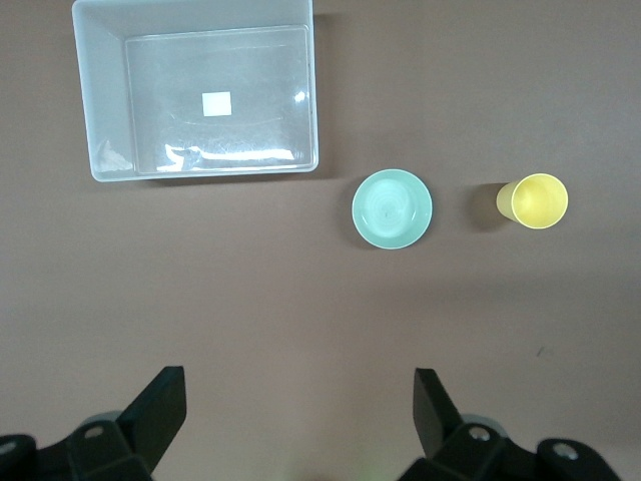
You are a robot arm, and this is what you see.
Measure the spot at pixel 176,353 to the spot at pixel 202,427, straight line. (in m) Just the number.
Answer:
0.146
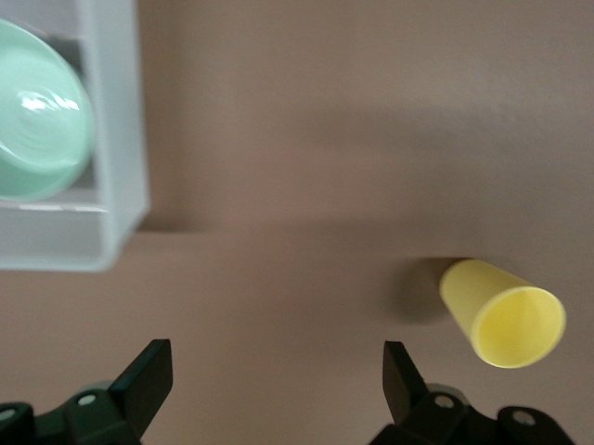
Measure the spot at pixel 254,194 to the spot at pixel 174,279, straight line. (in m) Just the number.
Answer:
0.113
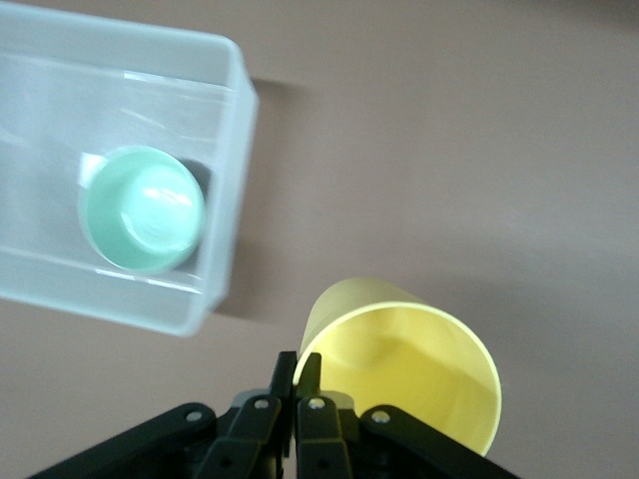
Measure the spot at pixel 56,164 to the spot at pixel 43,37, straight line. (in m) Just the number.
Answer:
0.125
